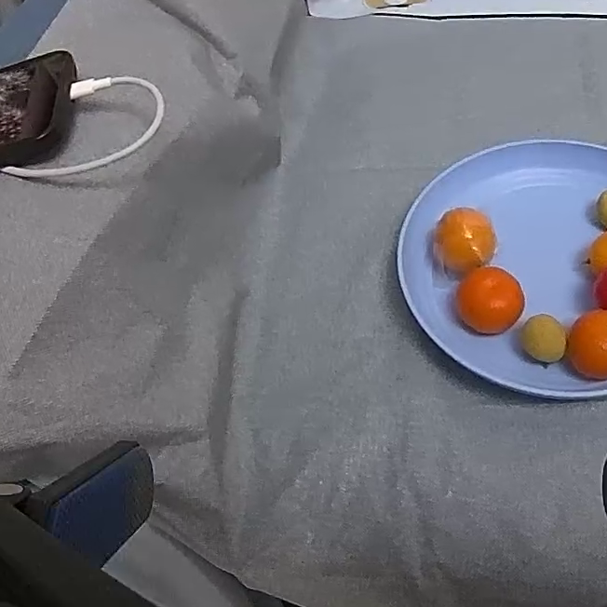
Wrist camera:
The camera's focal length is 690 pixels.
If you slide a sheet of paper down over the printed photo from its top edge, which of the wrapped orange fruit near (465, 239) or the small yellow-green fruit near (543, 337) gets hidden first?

the wrapped orange fruit

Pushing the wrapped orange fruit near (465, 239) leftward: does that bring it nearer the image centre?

yes

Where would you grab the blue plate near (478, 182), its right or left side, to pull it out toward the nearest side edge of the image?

right

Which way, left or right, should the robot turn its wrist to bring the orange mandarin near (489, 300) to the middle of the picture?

right

